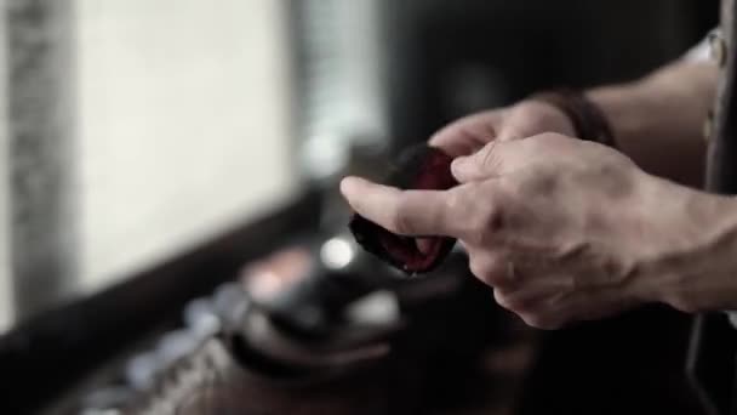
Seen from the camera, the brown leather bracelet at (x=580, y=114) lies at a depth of 902 millimeters.
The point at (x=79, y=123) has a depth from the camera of 1123 millimeters.
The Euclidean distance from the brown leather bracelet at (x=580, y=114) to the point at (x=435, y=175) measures 158 millimeters.
